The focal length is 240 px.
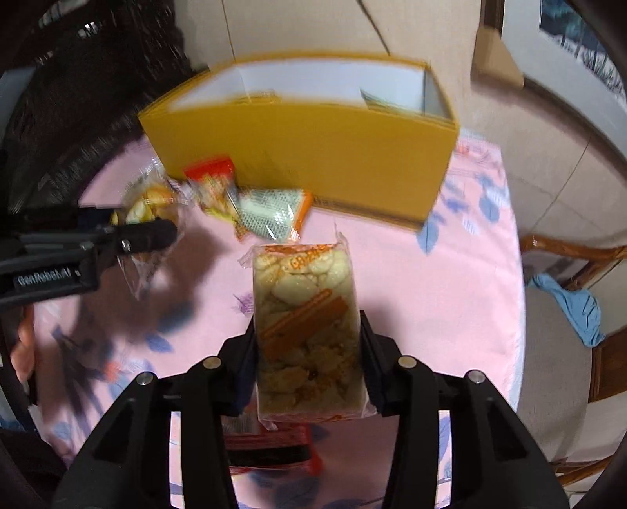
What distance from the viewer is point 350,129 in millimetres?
152

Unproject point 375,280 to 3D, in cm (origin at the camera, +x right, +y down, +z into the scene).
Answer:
(5.5, 2.0, 19.9)

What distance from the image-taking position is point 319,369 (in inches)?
3.58

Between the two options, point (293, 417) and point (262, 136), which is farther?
point (262, 136)

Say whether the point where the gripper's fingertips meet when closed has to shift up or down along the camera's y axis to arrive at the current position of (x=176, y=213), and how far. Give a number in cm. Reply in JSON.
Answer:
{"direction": "up", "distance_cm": 6.3}

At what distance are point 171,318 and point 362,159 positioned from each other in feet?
0.704

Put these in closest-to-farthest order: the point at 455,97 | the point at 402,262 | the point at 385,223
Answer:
the point at 402,262
the point at 385,223
the point at 455,97

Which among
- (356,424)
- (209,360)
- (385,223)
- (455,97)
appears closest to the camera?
(209,360)

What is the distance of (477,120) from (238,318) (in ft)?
1.654

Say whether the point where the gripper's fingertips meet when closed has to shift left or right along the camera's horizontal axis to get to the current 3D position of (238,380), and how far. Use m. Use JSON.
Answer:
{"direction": "left", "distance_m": 0.026}

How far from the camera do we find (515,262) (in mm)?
188

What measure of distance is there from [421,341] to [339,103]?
18.6 centimetres

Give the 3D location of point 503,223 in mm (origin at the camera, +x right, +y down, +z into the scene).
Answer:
(228, -39, 216)

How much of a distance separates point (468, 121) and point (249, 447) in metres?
0.547

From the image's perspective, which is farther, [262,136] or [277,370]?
[262,136]

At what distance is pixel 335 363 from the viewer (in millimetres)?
92

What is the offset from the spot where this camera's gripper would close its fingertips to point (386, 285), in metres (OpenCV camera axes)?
(0.063, -0.012, 0.066)

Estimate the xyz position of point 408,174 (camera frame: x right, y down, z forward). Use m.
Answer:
(0.075, -0.063, 0.168)

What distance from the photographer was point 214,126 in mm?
182

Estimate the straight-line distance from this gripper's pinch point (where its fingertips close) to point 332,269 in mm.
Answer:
39

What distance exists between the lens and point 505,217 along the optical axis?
0.724 feet

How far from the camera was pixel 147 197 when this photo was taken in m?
0.119

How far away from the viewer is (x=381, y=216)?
0.221m

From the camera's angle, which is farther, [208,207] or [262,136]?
[208,207]

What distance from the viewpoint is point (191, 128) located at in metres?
0.190

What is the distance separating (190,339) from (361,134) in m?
0.212

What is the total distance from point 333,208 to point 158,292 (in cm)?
19.6
